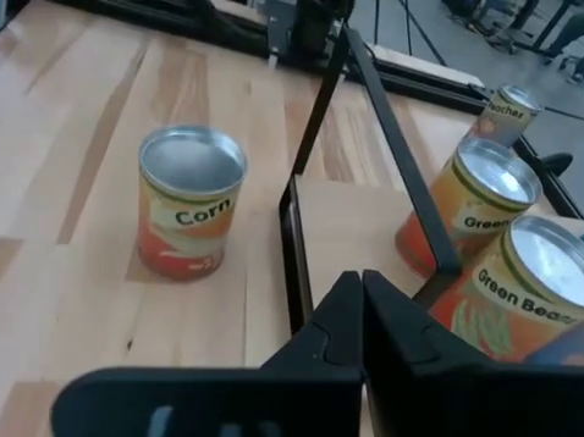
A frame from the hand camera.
Work out how long the Corn can at <192, 200> is. Give it in centimetres. Format: JSON
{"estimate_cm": 11.4}

Not the length, the width: how wide is the Corn can at <192, 200>? Give it in centimetres. Format: JSON
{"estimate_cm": 6.2}

i need the depth for the Corn can at <192, 200>
Give it in centimetres. Format: JSON
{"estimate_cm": 24.3}

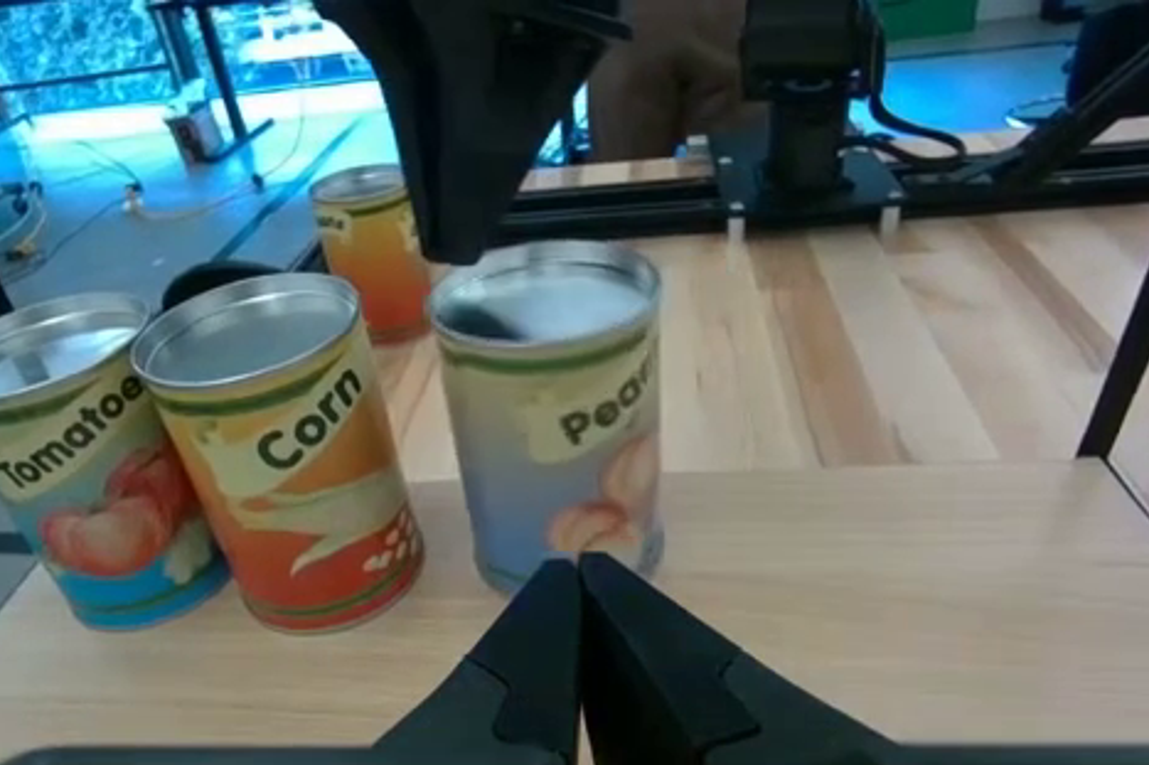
Work out how long the corn can at <281, 456> is. Give it in centimetres. Format: JSON
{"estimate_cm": 11.7}

Not the length, the width: how wide is the corn can at <281, 456>? Give it in centimetres. Format: JSON
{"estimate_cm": 6.1}

i need the depth for the corn can at <281, 456>
Give it in centimetres. Format: JSON
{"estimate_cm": 22.4}

